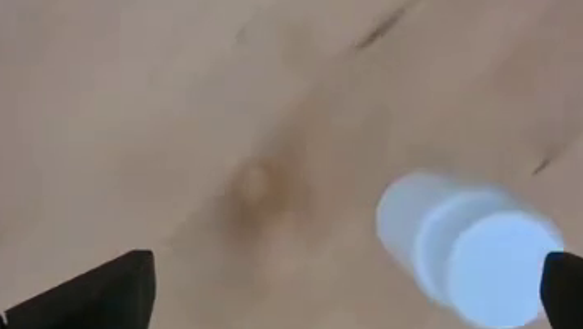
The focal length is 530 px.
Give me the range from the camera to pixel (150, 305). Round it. ~11 cm
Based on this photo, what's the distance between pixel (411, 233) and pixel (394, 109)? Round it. ~6 cm
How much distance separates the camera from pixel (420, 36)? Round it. ~21 cm
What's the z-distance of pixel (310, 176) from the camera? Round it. ~21 cm
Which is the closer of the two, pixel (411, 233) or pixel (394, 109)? pixel (411, 233)
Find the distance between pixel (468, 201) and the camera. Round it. ~17 cm
